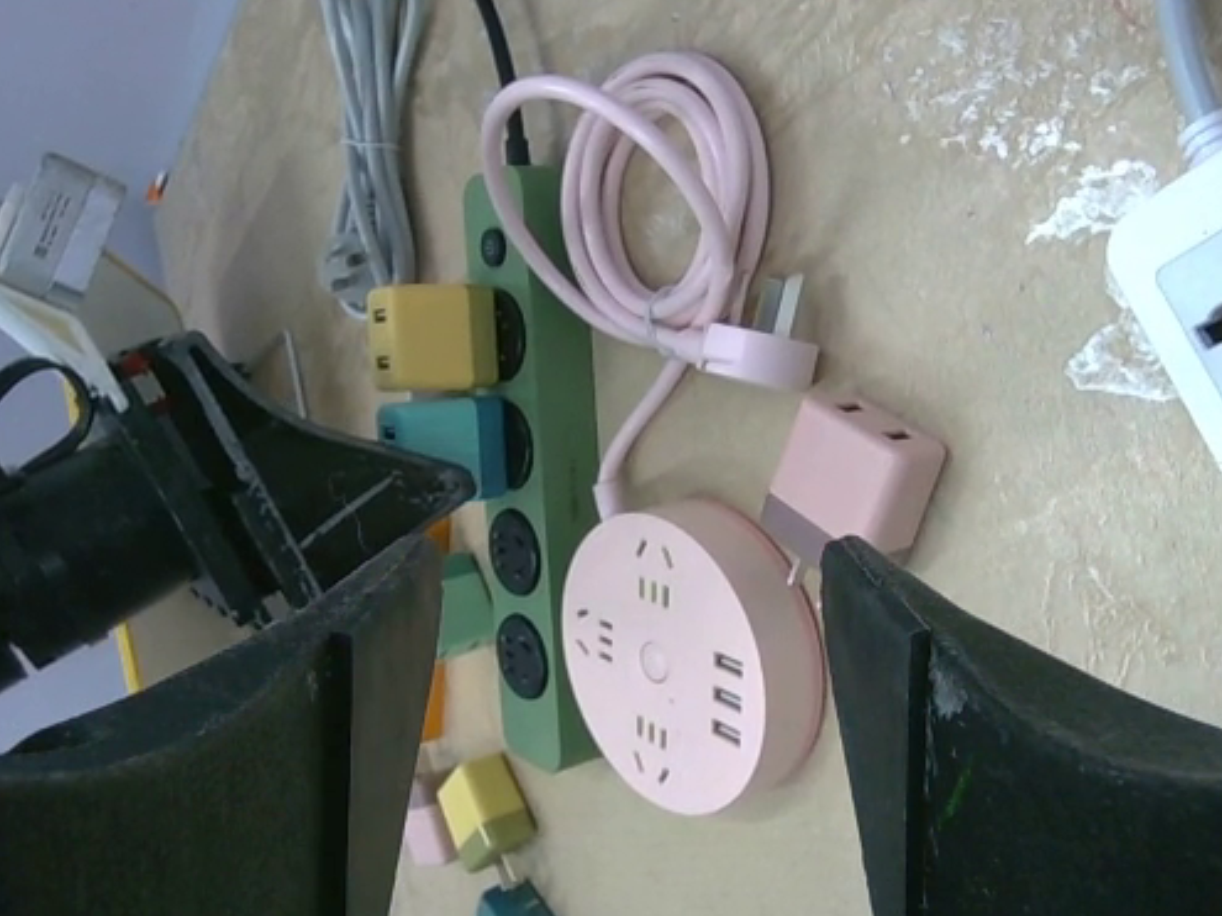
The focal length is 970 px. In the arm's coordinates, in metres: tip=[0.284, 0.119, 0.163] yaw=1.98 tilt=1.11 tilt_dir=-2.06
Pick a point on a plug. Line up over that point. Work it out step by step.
Plug: at (855, 472)
Spot straight below the gripper: (1104, 473)
Error right in the image ≈ -0.057 m
Error up in the image ≈ -0.003 m
Image right, in the arm's axes = (cos(yaw), sin(yaw)) = (cos(1.98), sin(1.98)) = (-0.398, 0.917)
Image up, in the arm's axes = (-sin(yaw), cos(yaw)) = (-0.917, -0.398)
Move = error right · image right + error up · image up = -0.057 · (-0.398, 0.917) + (-0.003) · (-0.917, -0.398) = (0.025, -0.051) m
New position = tip + move = (0.284, 0.119) + (0.025, -0.051) = (0.309, 0.068) m
Distance to move = √(0.025² + (-0.051)²) = 0.057 m
Already lined up (within 0.02 m)? 0.057 ≥ 0.02, so no
